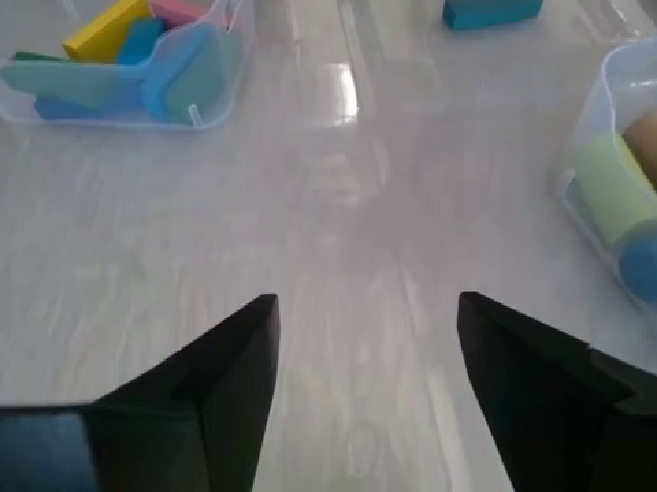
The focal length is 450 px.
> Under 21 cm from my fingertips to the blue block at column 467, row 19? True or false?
False.
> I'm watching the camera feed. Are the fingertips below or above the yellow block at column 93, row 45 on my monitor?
Below.
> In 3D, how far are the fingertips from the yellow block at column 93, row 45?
31.8 cm.
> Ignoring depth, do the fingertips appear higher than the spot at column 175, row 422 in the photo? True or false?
True.
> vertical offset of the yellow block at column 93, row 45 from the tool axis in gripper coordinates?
Up by 8.0 cm.
